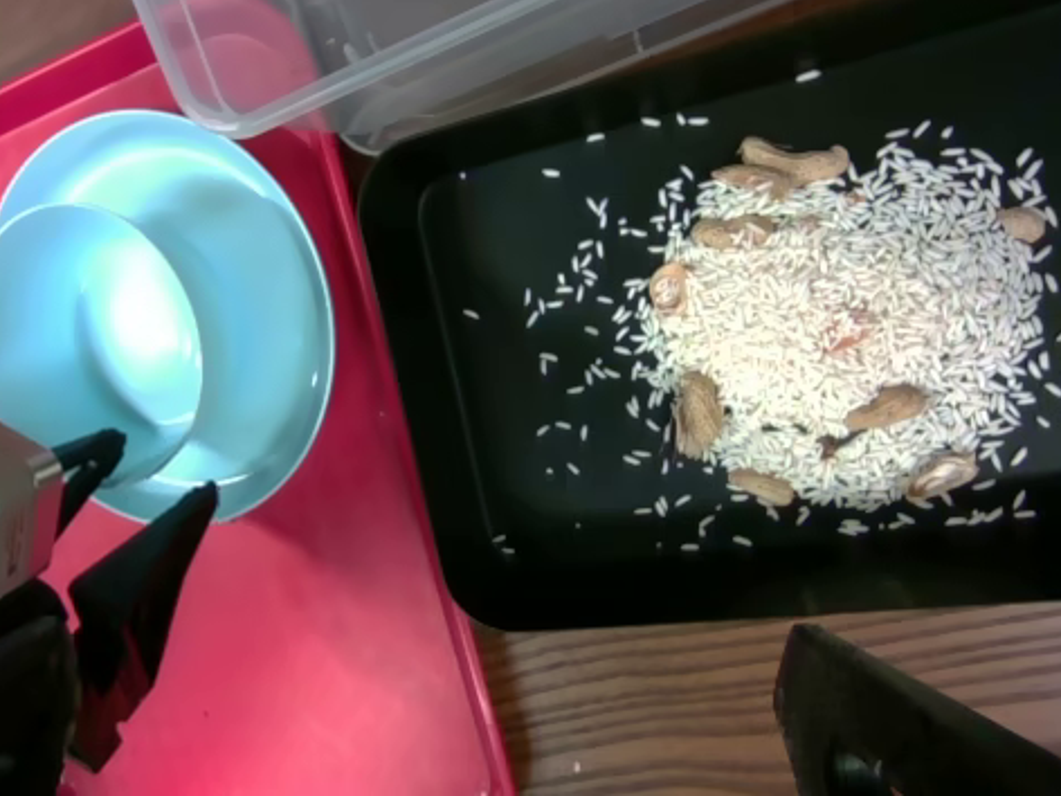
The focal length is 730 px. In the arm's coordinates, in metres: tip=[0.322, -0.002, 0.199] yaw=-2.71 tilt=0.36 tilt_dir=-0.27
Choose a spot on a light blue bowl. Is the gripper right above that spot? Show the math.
Light blue bowl: at (82, 315)
Where the gripper would land: (575, 380)
Error right in the picture ≈ -0.224 m
Error up in the picture ≈ 0.020 m
Picture right, in the arm's axes = (cos(yaw), sin(yaw)) = (cos(-2.71), sin(-2.71)) = (-0.908, -0.418)
Picture up, in the arm's axes = (-sin(yaw), cos(yaw)) = (0.418, -0.908)
Move = error right × picture right + error up × picture up = -0.224 × (-0.908, -0.418) + 0.020 × (0.418, -0.908) = (0.212, 0.075) m
New position = tip + move = (0.322, -0.002) + (0.212, 0.075) = (0.534, 0.073) m
Distance to move = √(0.212² + 0.075²) = 0.225 m
Lined up (within 0.02 m)? 0.225 ≥ 0.02, so no
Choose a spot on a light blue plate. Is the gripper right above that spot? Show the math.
Light blue plate: at (135, 163)
Where the gripper would land: (575, 380)
Error right in the picture ≈ -0.190 m
Error up in the picture ≈ 0.087 m
Picture right, in the arm's axes = (cos(yaw), sin(yaw)) = (cos(-2.71), sin(-2.71)) = (-0.908, -0.418)
Picture up, in the arm's axes = (-sin(yaw), cos(yaw)) = (0.418, -0.908)
Move = error right × picture right + error up × picture up = -0.190 × (-0.908, -0.418) + 0.087 × (0.418, -0.908) = (0.209, 0.000) m
New position = tip + move = (0.322, -0.002) + (0.209, 0.000) = (0.531, -0.002) m
Distance to move = √(0.209² + 0.000²) = 0.209 m
Lined up (within 0.02 m)? 0.209 ≥ 0.02, so no
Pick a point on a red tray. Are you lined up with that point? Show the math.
Red tray: at (322, 698)
Where the gripper would land: (575, 380)
Error right in the picture ≈ -0.117 m
Error up in the picture ≈ -0.168 m
Picture right, in the arm's axes = (cos(yaw), sin(yaw)) = (cos(-2.71), sin(-2.71)) = (-0.908, -0.418)
Picture up, in the arm's axes = (-sin(yaw), cos(yaw)) = (0.418, -0.908)
Move = error right × picture right + error up × picture up = -0.117 × (-0.908, -0.418) + (-0.168) × (0.418, -0.908) = (0.036, 0.201) m
New position = tip + move = (0.322, -0.002) + (0.036, 0.201) = (0.358, 0.199) m
Distance to move = √(0.036² + 0.201²) = 0.204 m
Lined up (within 0.02 m)? 0.204 ≥ 0.02, so no
